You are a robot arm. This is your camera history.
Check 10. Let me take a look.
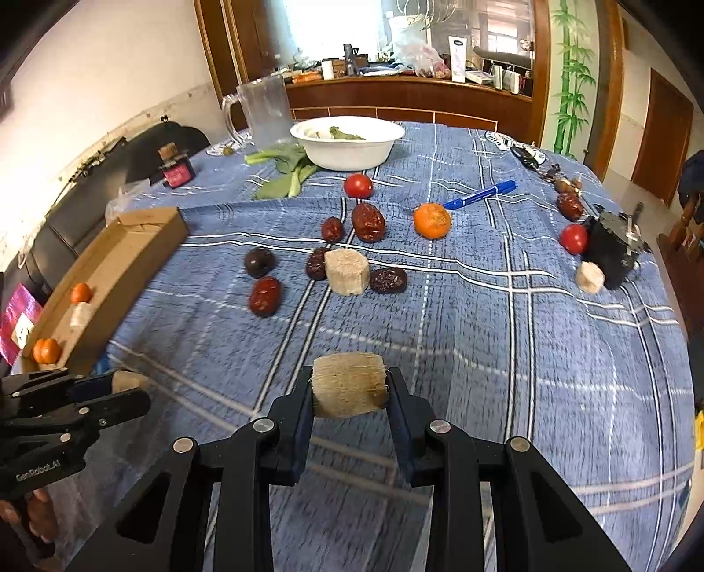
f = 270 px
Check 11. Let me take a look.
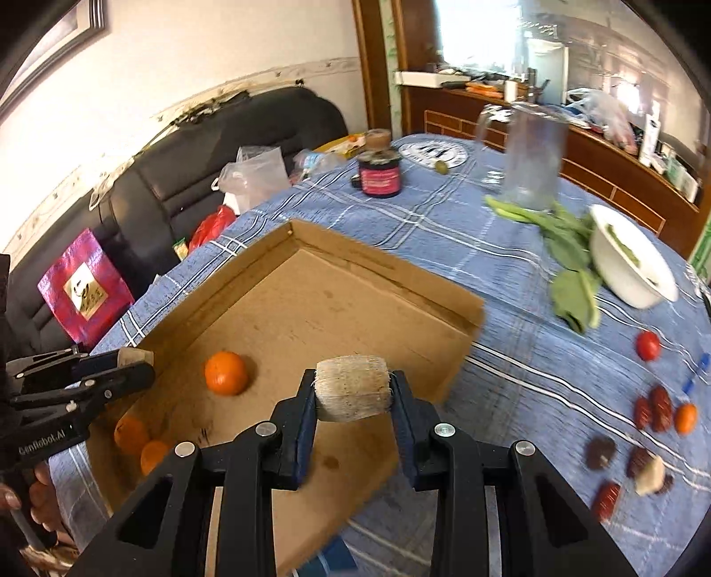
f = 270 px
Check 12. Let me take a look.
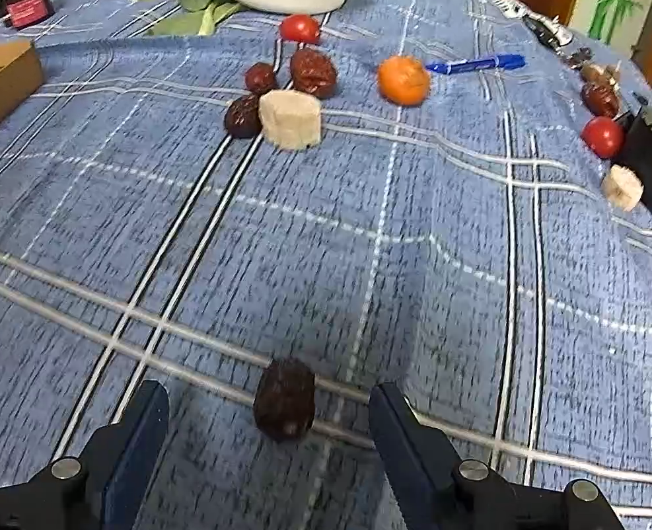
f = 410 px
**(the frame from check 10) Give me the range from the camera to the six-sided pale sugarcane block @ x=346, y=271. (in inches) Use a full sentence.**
The estimated depth of the six-sided pale sugarcane block @ x=346, y=271 from the camera is 7 inches.

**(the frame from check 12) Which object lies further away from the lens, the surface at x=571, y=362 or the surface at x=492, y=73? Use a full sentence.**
Out of the surface at x=571, y=362 and the surface at x=492, y=73, the one further from the camera is the surface at x=492, y=73.

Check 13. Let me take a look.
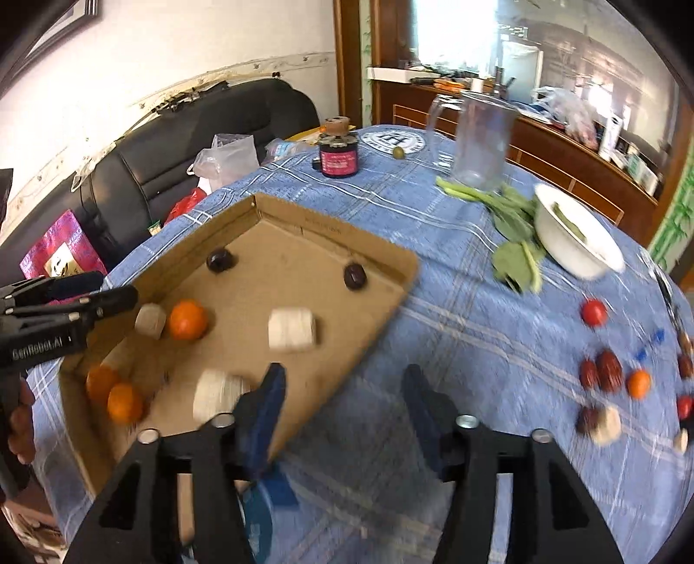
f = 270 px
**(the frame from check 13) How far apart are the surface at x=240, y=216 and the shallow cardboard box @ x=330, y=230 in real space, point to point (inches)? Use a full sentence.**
The distance from the surface at x=240, y=216 to the shallow cardboard box @ x=330, y=230 is 4 inches.

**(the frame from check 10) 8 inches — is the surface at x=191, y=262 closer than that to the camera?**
No.

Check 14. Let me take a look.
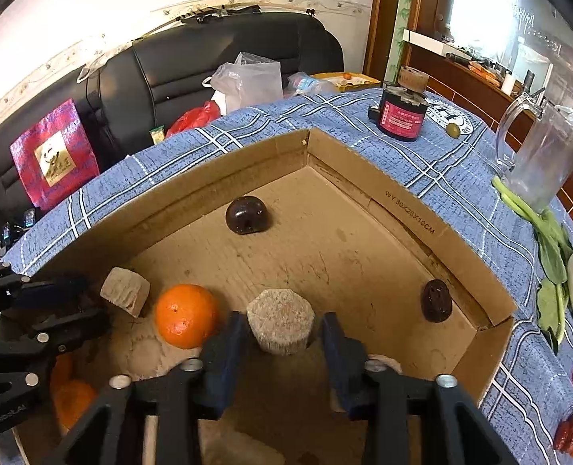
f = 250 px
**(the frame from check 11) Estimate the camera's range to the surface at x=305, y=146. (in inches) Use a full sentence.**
The surface at x=305, y=146 sits 40 inches from the camera.

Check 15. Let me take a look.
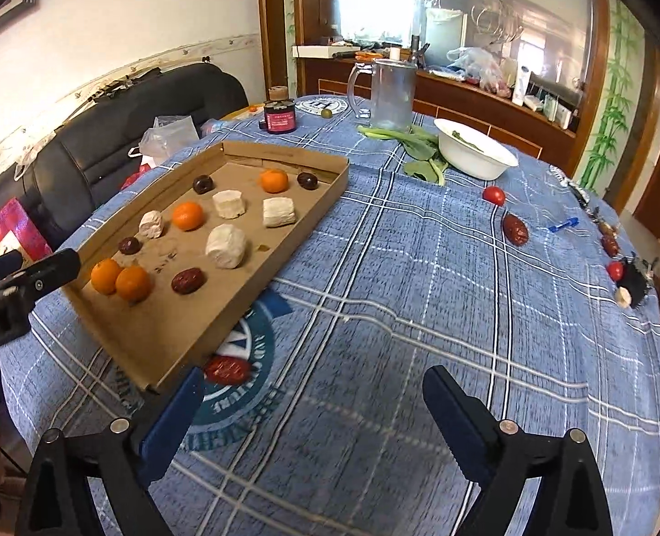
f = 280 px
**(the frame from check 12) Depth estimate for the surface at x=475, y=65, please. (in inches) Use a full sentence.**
The distance between the lens and the surface at x=475, y=65 is 11 inches.

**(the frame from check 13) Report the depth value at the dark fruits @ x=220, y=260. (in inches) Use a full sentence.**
The camera sees the dark fruits @ x=220, y=260 at a depth of 9 inches.

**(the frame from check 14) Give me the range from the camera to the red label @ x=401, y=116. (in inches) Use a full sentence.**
The depth of the red label @ x=401, y=116 is 9 inches.

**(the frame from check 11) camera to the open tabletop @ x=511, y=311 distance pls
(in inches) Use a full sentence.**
Along the camera's viewing axis, the open tabletop @ x=511, y=311 is 8 inches out.

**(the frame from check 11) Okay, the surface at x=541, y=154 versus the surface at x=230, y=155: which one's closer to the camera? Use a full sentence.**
Of the surface at x=541, y=154 and the surface at x=230, y=155, the shallower in depth is the surface at x=541, y=154.

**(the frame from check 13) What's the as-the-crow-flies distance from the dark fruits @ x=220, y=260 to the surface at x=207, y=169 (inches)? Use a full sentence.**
From the dark fruits @ x=220, y=260 to the surface at x=207, y=169 it is 22 inches.

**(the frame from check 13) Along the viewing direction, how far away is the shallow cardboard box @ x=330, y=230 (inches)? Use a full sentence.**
The distance from the camera to the shallow cardboard box @ x=330, y=230 is 9 inches.

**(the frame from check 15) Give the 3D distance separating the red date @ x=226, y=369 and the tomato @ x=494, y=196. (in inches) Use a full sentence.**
The estimated distance from the tomato @ x=494, y=196 to the red date @ x=226, y=369 is 15 inches.

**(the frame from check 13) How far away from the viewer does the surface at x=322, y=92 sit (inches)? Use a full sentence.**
The z-distance from the camera to the surface at x=322, y=92 is 45 inches.

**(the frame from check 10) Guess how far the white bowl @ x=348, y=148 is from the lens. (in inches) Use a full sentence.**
The white bowl @ x=348, y=148 lies at roughly 11 inches from the camera.

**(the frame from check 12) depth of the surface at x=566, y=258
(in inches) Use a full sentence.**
The picture puts the surface at x=566, y=258 at a depth of 7 inches.

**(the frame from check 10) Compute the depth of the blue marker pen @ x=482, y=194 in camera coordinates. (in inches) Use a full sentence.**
The distance from the camera to the blue marker pen @ x=482, y=194 is 10 inches.

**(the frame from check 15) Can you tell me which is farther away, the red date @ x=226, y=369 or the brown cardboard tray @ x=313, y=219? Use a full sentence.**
Measured from the camera, the farther of the red date @ x=226, y=369 and the brown cardboard tray @ x=313, y=219 is the brown cardboard tray.

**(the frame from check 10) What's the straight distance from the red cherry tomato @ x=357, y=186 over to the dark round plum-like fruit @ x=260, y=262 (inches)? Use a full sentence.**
A straight line from the red cherry tomato @ x=357, y=186 to the dark round plum-like fruit @ x=260, y=262 would be 5 inches long.

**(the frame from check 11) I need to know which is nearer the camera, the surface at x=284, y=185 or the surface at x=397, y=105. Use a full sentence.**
Looking at the surface at x=284, y=185 and the surface at x=397, y=105, the camera sits closer to the surface at x=284, y=185.

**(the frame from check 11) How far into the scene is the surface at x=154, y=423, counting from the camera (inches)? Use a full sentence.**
The range from the camera to the surface at x=154, y=423 is 7 inches.

